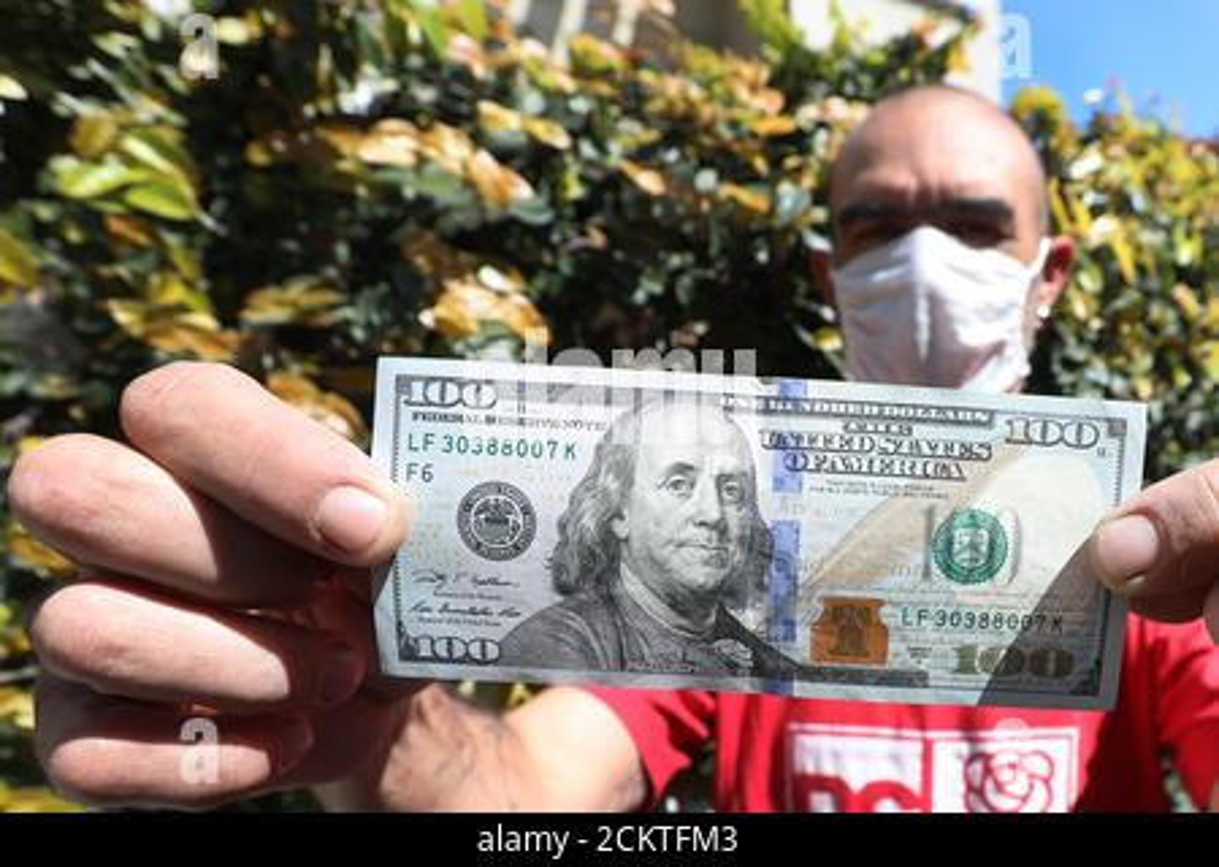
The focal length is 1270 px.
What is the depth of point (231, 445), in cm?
23.5
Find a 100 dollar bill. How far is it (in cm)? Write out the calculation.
Position in the image: (749, 532)
Edge pixels: (418, 516), (1079, 554)
Span in the image = sqrt((1079 - 418)**2 + (554 - 516)**2) = 662 px
Real span ~ 13.7 cm
Depth = focal length * real span / span in the image = 1270 * 13.7 / 662 = 26.3 cm
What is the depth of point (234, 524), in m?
0.245
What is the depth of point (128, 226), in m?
0.338
